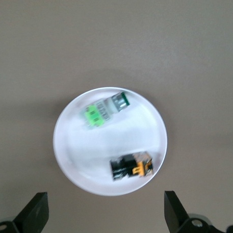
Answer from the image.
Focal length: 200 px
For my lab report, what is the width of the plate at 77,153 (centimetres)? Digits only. 18.8
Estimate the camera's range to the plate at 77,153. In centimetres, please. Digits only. 34.6
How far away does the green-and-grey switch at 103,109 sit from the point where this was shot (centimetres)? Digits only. 30.0
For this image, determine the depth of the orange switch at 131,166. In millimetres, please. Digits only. 311
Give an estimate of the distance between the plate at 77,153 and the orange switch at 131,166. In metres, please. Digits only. 0.100
